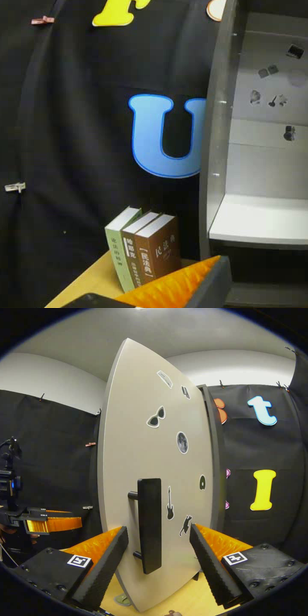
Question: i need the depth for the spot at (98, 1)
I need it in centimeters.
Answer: 91.5

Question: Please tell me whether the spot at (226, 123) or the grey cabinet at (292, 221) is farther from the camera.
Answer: spot at (226, 123)

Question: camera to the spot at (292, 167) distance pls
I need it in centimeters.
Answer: 67.5

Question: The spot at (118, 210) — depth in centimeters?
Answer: 101.4

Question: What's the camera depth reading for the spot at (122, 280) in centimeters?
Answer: 64.6

